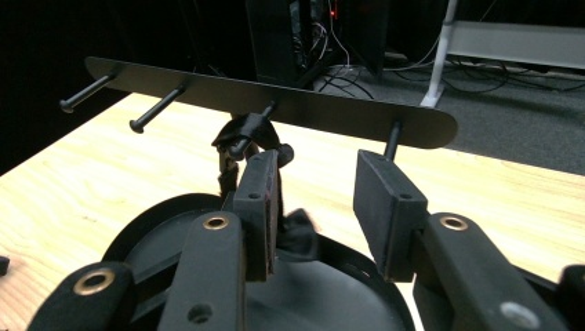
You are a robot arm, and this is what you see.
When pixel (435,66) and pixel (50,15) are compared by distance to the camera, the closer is pixel (50,15).
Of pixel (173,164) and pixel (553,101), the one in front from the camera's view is pixel (173,164).
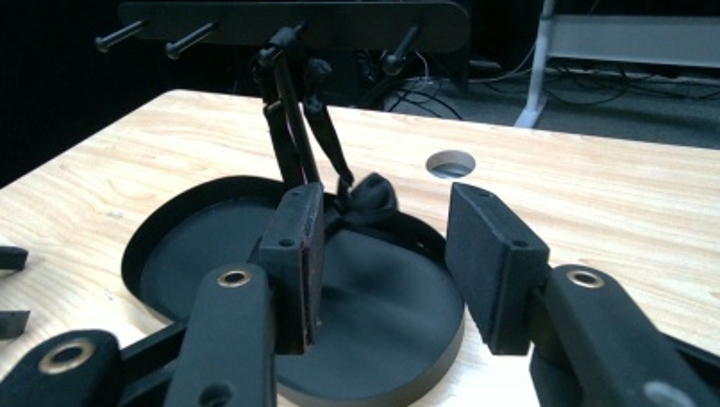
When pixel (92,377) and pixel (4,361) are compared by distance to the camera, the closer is pixel (92,377).
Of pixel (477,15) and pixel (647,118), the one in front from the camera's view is pixel (647,118).
